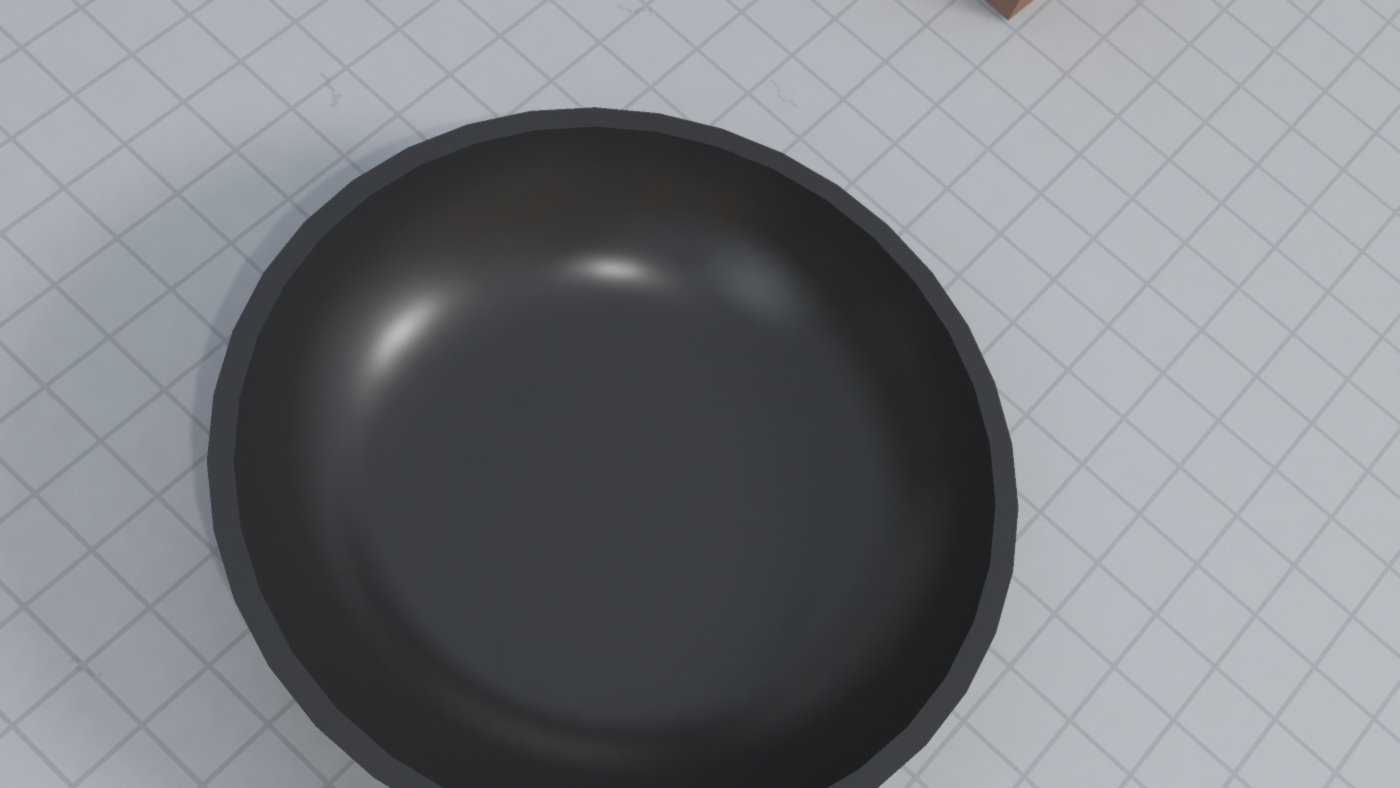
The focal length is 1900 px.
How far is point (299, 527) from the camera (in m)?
0.23
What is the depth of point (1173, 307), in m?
0.28
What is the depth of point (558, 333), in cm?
25.4
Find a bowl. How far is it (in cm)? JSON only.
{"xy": [611, 467], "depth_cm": 24.7}
